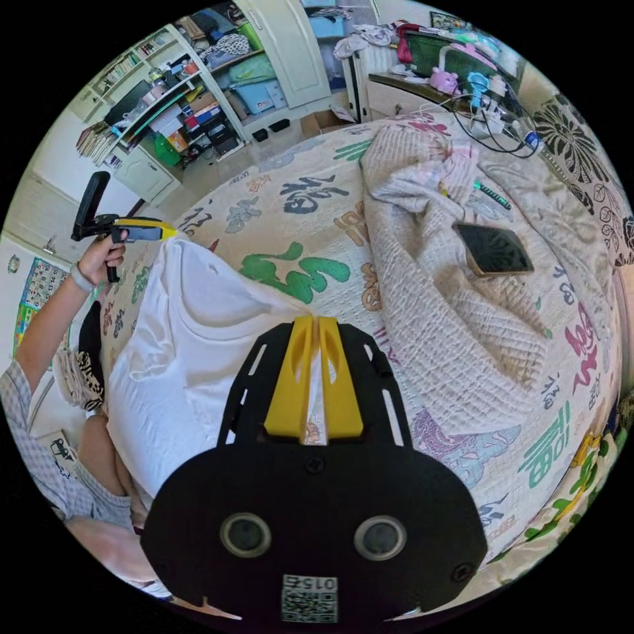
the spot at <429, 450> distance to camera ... 17.1 cm.
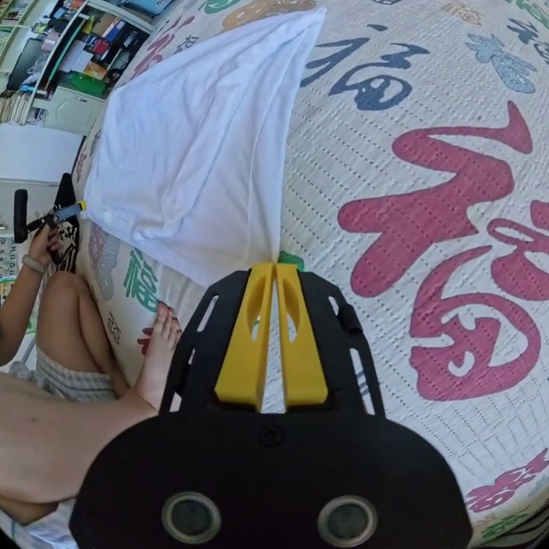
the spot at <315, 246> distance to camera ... 16.9 cm.
